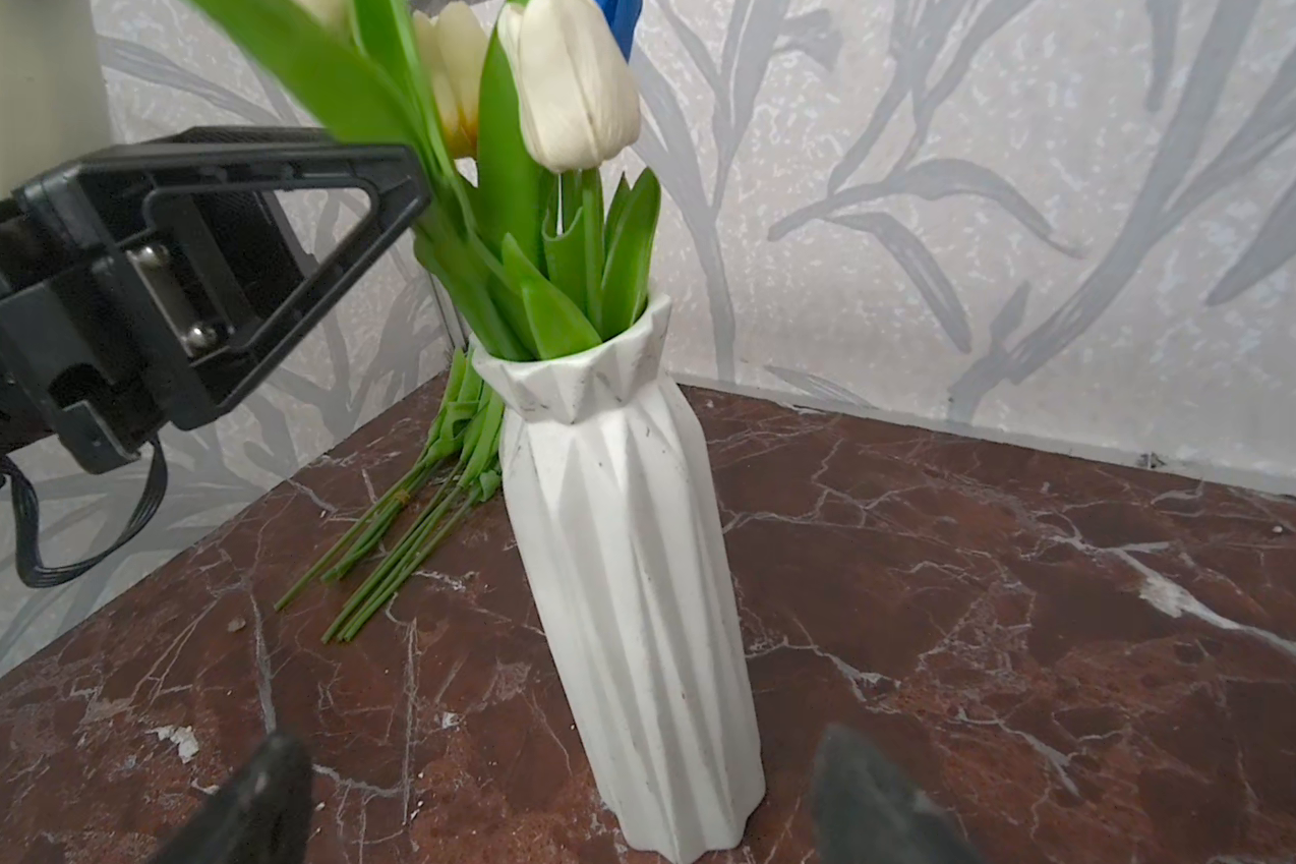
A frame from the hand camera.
Judging by the image, how wide do you think the white vase is?
Answer: 73 millimetres.
So how far away from us is the white vase in this picture?
Answer: 226 millimetres.
